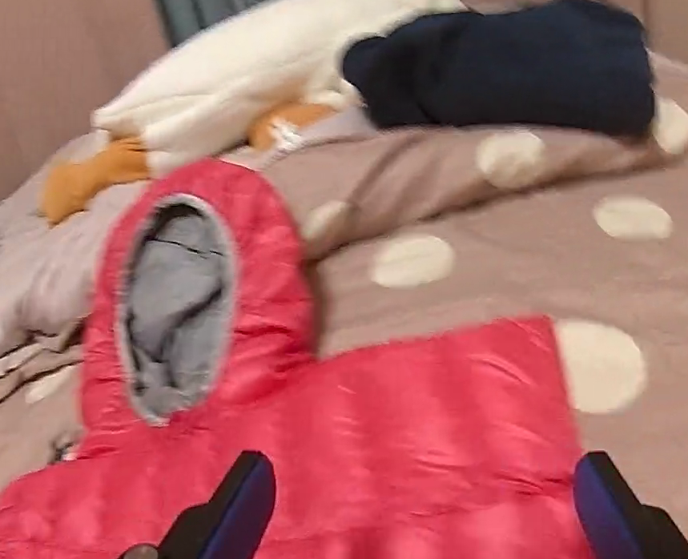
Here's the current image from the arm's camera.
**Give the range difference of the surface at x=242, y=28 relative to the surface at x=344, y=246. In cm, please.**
14.8 cm

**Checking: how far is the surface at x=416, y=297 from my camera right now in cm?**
36.4 cm

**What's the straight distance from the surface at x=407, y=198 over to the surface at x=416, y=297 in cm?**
11.0 cm

